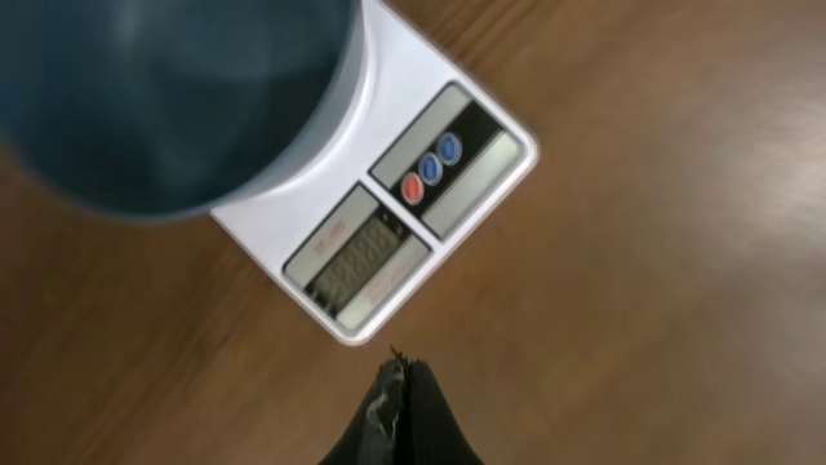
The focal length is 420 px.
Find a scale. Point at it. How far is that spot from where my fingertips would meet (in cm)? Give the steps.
Where the fingertips would meet: at (409, 381), depth ≈ 9.5 cm
Scale: at (426, 153), depth ≈ 22.3 cm
Ahead = object depth − fingertip depth = 22.3 − 9.5 = 12.8 cm
Right of the fingertips ≈ 0.8 cm
Down from the fingertips ≈ -7.6 cm
Straight-line distance = √(ahead² + right² + down²) = √(12.8² + 0.8² + (-7.6)²) = 14.9 cm
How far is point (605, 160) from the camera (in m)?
0.227
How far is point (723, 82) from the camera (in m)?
0.217
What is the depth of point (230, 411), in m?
0.264
